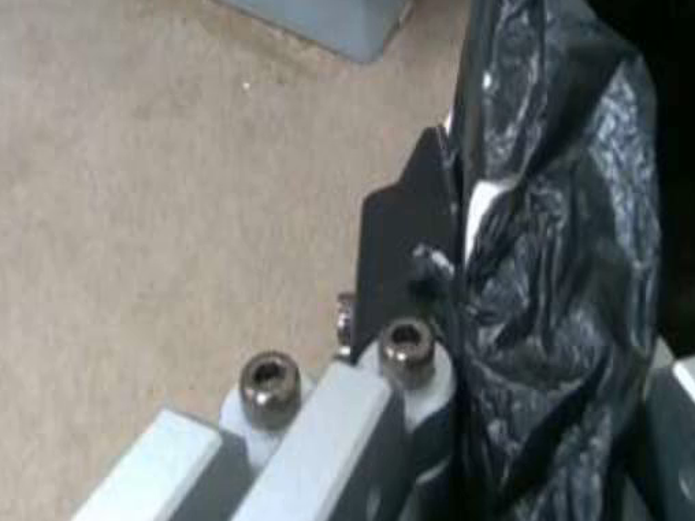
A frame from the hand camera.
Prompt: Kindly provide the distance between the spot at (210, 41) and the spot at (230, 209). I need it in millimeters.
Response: 154 mm.

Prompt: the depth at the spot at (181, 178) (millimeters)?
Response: 561 mm.

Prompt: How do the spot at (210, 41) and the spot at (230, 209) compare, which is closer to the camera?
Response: The spot at (230, 209).

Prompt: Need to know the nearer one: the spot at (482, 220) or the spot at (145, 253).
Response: The spot at (482, 220).

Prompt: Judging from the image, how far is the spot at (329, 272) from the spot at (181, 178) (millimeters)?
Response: 147 mm.

